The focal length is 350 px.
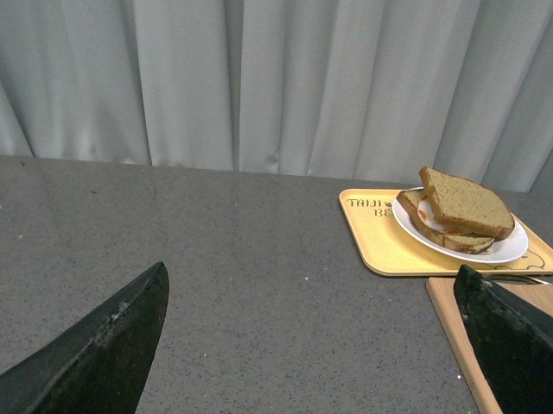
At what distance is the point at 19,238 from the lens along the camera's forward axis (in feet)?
1.690

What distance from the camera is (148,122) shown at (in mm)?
688

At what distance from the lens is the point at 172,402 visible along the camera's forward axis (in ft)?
1.052

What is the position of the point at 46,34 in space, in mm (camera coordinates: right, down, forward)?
(-410, -316, 610)

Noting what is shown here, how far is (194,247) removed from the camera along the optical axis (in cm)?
51.9

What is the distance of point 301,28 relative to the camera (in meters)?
0.584

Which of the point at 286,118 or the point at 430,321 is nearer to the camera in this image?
the point at 430,321

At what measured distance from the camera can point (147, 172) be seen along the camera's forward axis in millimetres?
723

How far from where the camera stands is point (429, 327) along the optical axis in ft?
1.334

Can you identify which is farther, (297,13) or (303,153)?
(303,153)

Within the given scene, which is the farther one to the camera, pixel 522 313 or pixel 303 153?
pixel 303 153

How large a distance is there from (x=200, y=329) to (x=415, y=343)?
242 mm

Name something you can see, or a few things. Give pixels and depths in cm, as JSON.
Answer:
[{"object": "top slice", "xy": [466, 203], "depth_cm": 52.9}]

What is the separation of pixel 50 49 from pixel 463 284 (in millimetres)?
772

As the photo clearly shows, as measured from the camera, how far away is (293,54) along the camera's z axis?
1.992 ft

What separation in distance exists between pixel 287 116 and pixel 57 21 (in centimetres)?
43.6

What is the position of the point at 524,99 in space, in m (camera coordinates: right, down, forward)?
(0.472, -0.214, 0.650)

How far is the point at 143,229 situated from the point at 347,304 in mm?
334
